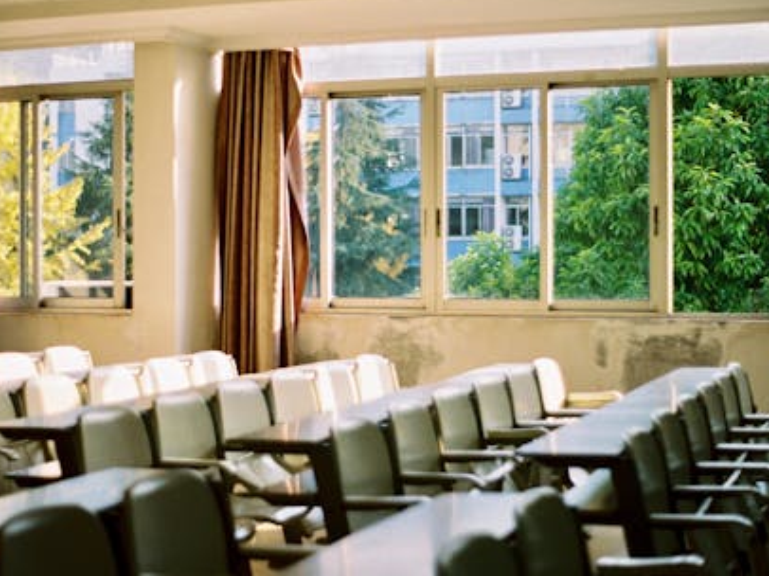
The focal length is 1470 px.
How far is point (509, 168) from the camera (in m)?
11.539
